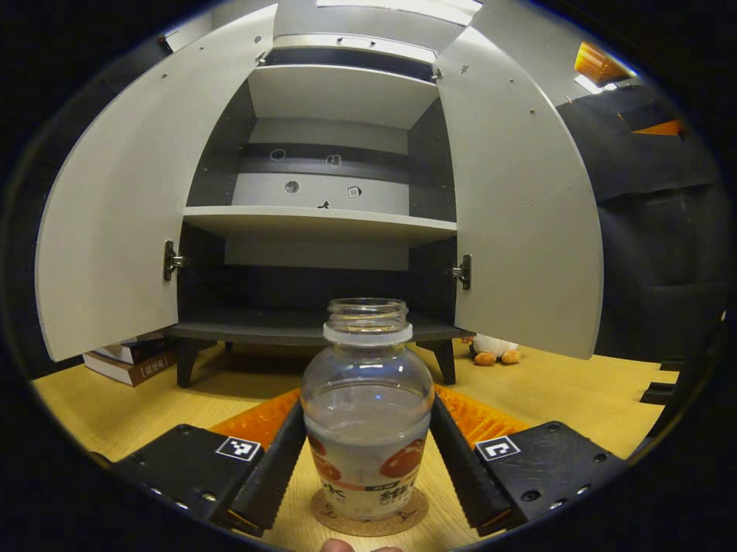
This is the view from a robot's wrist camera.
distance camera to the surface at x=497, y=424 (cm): 8.4
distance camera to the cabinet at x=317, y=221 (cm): 36.9
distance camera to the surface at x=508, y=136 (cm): 24.7
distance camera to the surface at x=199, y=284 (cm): 37.8
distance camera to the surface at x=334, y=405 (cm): 9.4
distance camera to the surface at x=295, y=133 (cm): 55.9
